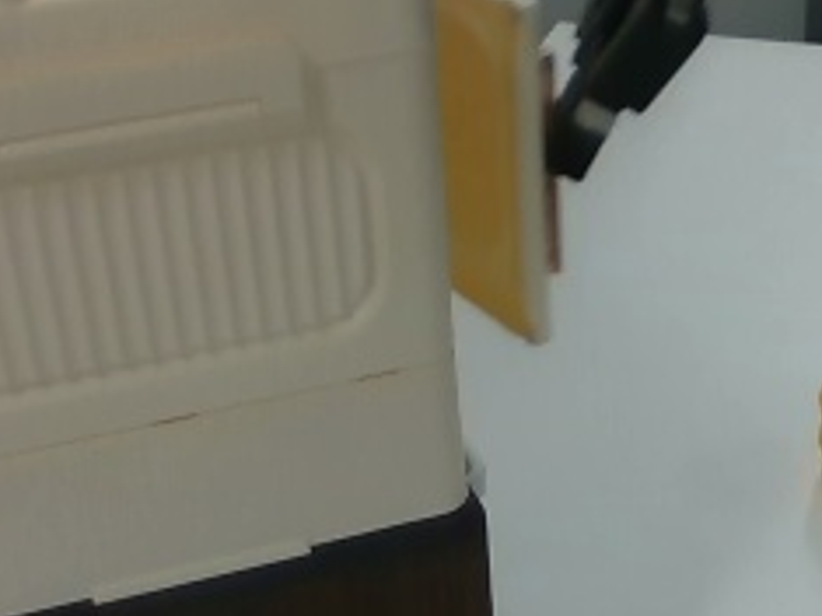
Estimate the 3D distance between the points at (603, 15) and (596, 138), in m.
0.052
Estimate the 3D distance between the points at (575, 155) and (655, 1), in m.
0.094
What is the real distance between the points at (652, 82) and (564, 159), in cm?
6.1
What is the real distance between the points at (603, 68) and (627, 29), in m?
0.023
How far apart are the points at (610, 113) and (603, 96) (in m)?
0.010
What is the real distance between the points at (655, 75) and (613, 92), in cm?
2.4
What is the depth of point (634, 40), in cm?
84.2
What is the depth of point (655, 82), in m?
0.860
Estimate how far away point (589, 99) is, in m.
0.890
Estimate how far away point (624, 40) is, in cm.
84.3
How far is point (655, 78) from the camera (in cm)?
85.8
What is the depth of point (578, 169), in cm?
91.4
